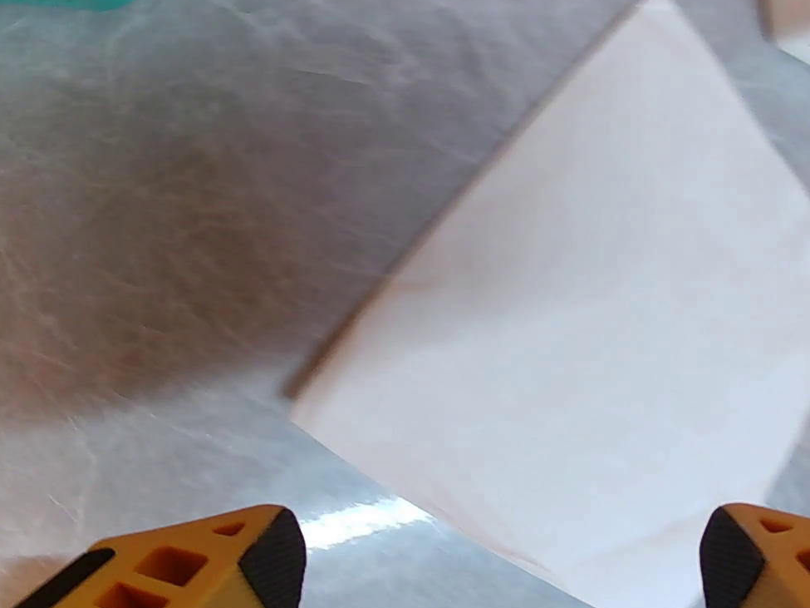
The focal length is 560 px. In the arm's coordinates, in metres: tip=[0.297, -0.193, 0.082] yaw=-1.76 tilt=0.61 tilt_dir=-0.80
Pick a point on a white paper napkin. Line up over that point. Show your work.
White paper napkin: at (591, 308)
Spot straight below the gripper: (369, 414)
Offset right in the image ≈ 0.075 m
Offset up in the image ≈ 0.030 m
Image right, in the arm's axes = (cos(yaw), sin(yaw)) = (cos(-1.76), sin(-1.76)) = (-0.188, -0.982)
Image up, in the arm's axes = (-sin(yaw), cos(yaw)) = (0.982, -0.188)
Move = offset right · image right + offset up · image up = 0.075 · (-0.188, -0.982) + 0.030 · (0.982, -0.188) = (0.015, -0.079) m
Target = tip + move = (0.297, -0.193) + (0.015, -0.079) = (0.312, -0.272) m
Length of the move = √(0.015² + (-0.079)²) = 0.080 m
Lined up before moving (within 0.02 m)? 0.080 ≥ 0.02, so no
